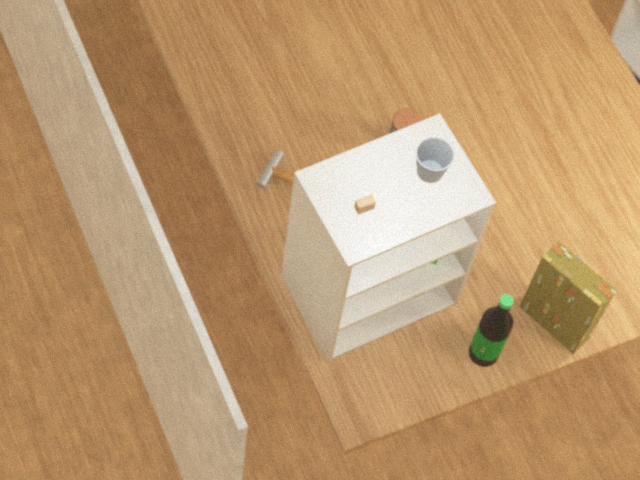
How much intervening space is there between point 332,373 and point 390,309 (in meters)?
0.222

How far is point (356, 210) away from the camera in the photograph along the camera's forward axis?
10.754 ft

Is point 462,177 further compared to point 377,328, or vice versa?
point 377,328

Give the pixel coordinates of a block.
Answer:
(365, 204)

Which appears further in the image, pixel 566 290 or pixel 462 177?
pixel 566 290

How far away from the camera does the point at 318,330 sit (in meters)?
3.643

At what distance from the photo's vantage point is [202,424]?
3.552 meters

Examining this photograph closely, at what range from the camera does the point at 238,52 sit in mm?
4073

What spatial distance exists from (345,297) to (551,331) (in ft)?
2.114

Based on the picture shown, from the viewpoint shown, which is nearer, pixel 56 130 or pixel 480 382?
pixel 480 382

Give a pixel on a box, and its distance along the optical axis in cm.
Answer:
(566, 297), 358.4 cm

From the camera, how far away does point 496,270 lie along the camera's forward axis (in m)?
3.831

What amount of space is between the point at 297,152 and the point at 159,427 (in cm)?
93.2

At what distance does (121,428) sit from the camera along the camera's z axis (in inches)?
169.47

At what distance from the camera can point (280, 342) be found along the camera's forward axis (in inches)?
175.83

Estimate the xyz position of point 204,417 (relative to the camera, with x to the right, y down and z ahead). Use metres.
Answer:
(-0.264, 0.406, 3.486)

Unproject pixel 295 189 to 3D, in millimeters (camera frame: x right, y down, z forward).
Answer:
(-54, -111, 3362)

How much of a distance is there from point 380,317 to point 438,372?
0.641 ft

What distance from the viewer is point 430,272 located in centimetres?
360.9
